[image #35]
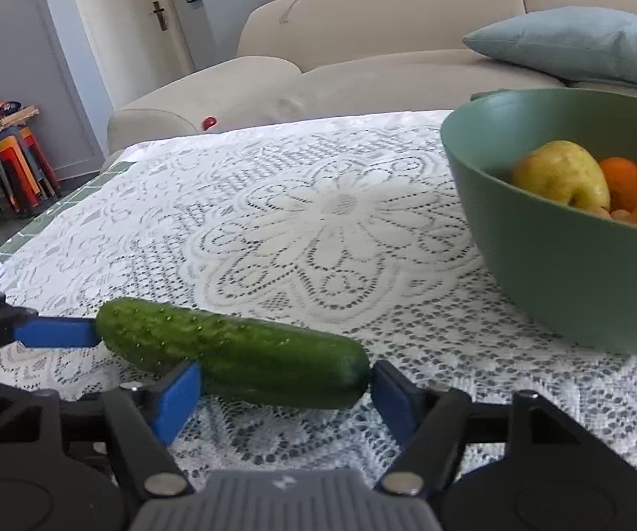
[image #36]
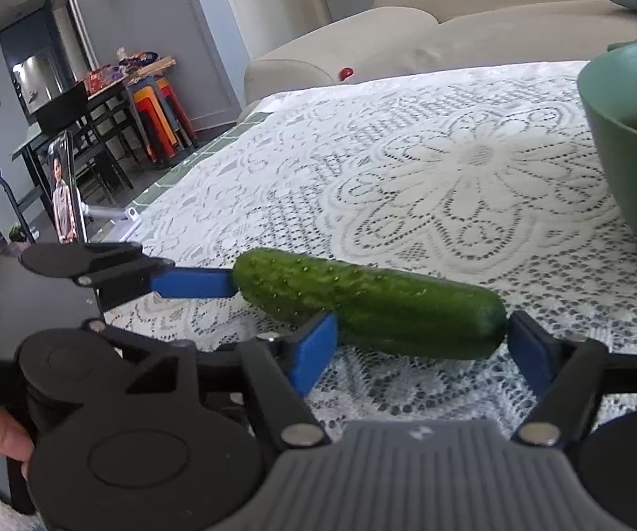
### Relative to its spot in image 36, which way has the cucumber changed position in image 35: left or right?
left

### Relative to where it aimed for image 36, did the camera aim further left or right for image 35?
right

